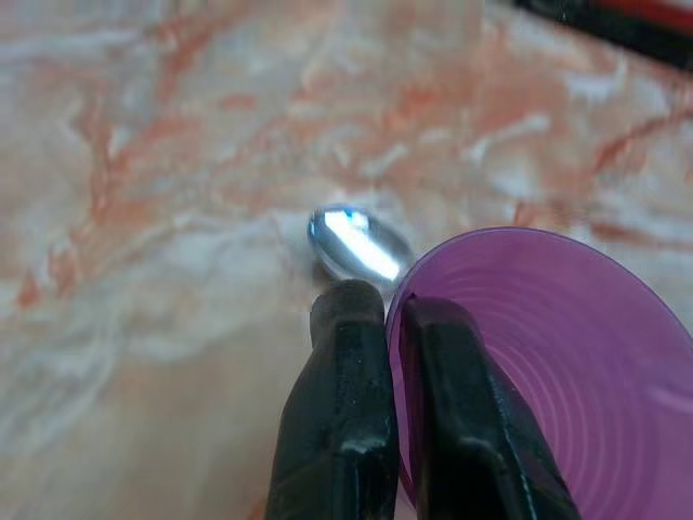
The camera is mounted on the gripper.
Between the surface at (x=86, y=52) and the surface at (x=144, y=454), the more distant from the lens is the surface at (x=86, y=52).
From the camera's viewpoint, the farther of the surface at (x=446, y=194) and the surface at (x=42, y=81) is the surface at (x=42, y=81).
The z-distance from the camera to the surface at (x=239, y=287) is 8.6 inches.
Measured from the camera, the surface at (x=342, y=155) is 10.9 inches away.
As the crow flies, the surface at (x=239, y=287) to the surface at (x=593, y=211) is 7.9 inches.
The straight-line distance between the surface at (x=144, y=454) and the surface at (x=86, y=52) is 13.3 inches.
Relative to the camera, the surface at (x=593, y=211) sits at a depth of 9.7 inches.
